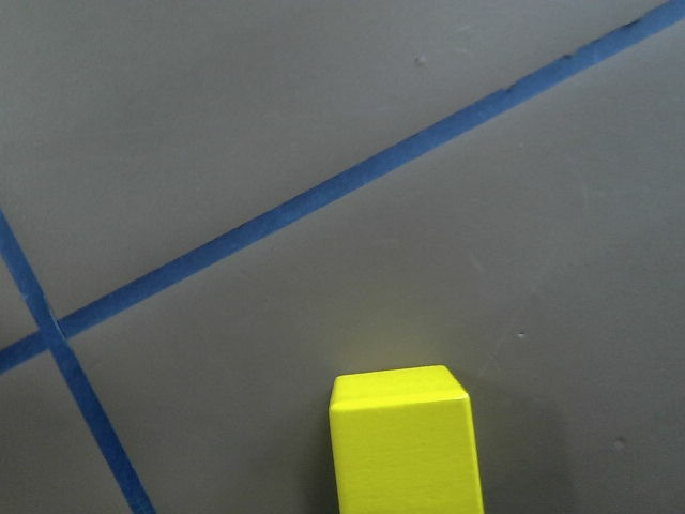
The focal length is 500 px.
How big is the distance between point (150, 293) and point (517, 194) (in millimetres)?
171

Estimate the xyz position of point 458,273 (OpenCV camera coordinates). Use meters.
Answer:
(0.052, 0.006, 0.222)

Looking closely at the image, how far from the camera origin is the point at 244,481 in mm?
224

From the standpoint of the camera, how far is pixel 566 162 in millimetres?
221

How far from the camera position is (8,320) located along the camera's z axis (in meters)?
0.228

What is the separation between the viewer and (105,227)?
0.743 ft

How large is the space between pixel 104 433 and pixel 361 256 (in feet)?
0.466

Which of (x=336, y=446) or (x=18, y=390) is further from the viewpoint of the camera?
(x=18, y=390)

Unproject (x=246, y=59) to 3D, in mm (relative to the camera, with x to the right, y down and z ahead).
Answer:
(-43, -90, 224)

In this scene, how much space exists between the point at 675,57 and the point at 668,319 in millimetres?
116

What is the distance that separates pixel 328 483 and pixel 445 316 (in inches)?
3.61

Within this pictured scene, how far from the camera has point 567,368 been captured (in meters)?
0.220

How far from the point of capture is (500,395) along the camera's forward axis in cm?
22.1

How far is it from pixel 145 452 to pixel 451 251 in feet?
0.543

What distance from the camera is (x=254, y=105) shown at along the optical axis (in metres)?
0.224

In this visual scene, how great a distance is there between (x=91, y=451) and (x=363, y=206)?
0.546ft

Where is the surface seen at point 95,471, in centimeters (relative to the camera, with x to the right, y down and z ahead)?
(-11.3, 9.7, 22.6)

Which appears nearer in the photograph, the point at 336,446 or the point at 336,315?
the point at 336,446

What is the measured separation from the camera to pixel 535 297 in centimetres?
22.1

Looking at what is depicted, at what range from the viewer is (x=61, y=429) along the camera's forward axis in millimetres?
227
